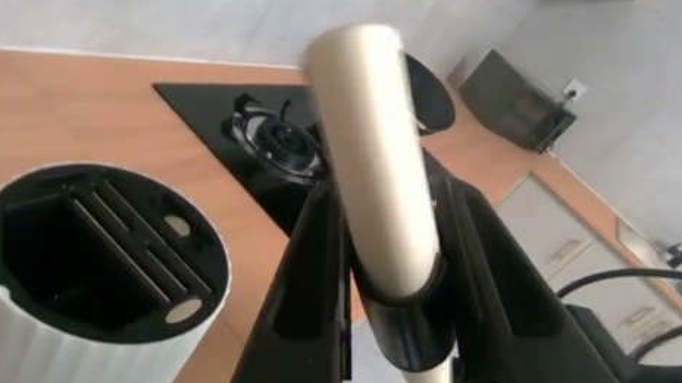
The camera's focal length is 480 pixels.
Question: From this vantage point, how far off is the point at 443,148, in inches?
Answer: 52.9 inches.

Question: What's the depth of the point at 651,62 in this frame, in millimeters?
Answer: 1728 millimeters.

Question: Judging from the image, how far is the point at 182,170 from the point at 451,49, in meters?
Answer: 1.283 meters.

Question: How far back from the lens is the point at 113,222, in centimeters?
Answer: 30.2 centimeters.

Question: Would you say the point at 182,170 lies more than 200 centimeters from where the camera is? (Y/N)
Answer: N.

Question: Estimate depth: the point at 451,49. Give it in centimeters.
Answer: 170.3 centimeters.

